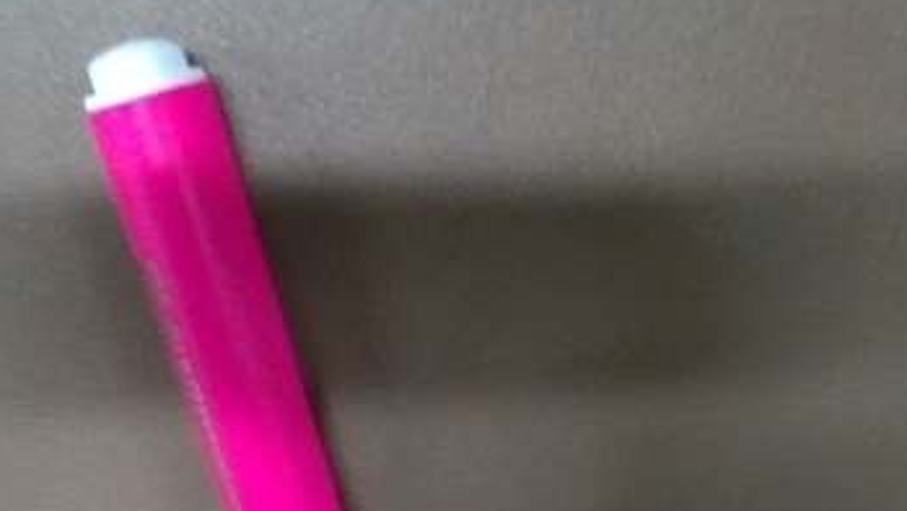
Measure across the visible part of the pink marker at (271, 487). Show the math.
Physical size ≈ 1.5 cm
Opposite edges: (225, 503), (331, 468)
Size in pixels = sqrt((331 - 225)^2 + (503 - 468)^2) = 112 px
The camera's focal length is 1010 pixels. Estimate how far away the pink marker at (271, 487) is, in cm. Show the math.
Depth = focal length * physical size / size in pixels = 1010 * 1.5 / 112 = 13.5 cm
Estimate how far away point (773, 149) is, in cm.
13.9
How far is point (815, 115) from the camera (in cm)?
13.7
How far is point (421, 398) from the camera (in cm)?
14.8
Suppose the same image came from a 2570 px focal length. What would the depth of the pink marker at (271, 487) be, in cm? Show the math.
Depth = focal length * physical size / size in pixels = 2570 * 1.5 / 112 = 34.4 cm
